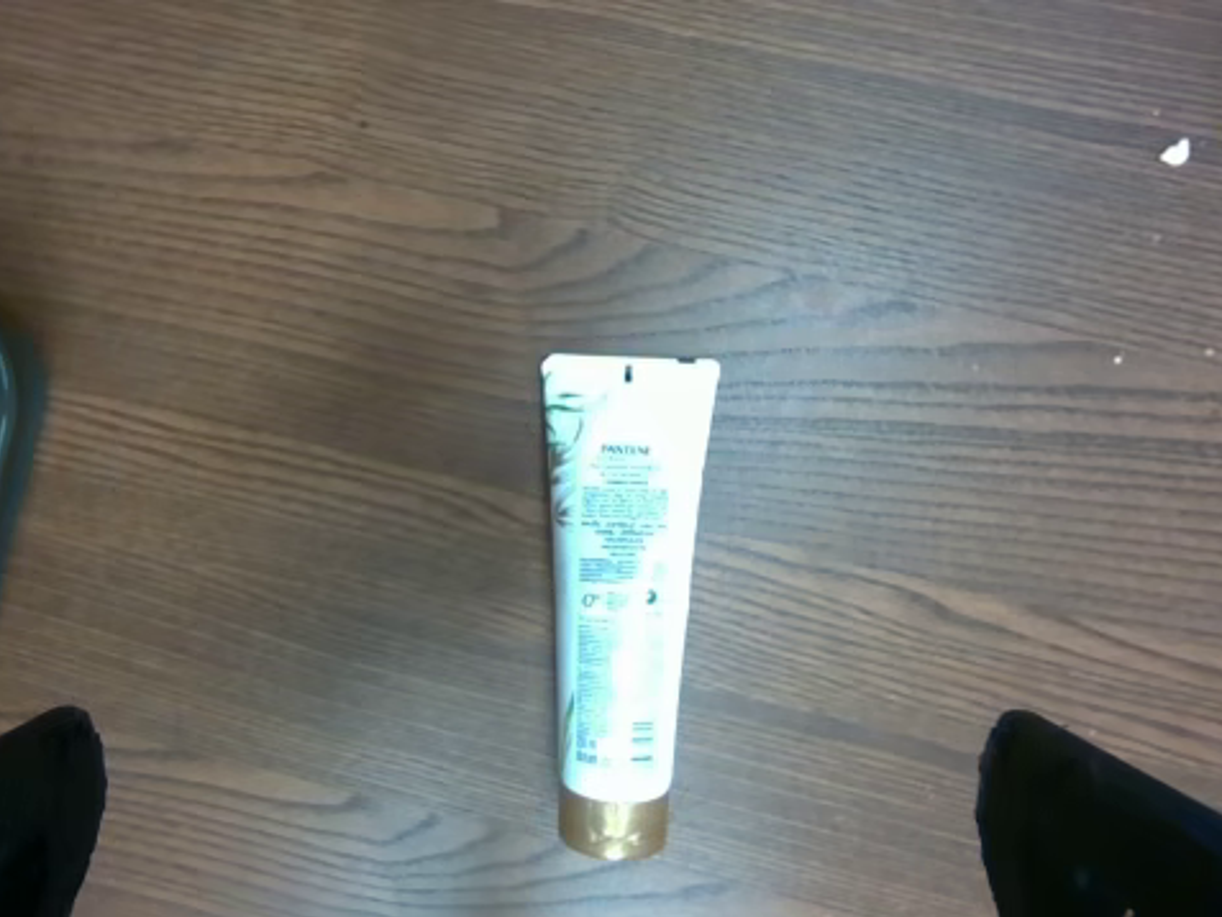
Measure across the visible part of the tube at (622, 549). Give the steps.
Actual size ≈ 21.6 cm
Edge pixels: (611, 859), (630, 360)
Apparent size = √((630 - 611)² + (859 - 360)²) = 499 px
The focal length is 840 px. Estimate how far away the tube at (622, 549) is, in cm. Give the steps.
Depth = focal length · actual size / apparent size = 840 · 21.6 / 499 = 36.4 cm
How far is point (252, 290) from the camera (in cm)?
38.5
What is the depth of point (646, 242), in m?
0.371
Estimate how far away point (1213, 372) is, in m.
0.359
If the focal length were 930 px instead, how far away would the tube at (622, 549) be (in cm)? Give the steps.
Depth = focal length · actual size / apparent size = 930 · 21.6 / 499 = 40.3 cm
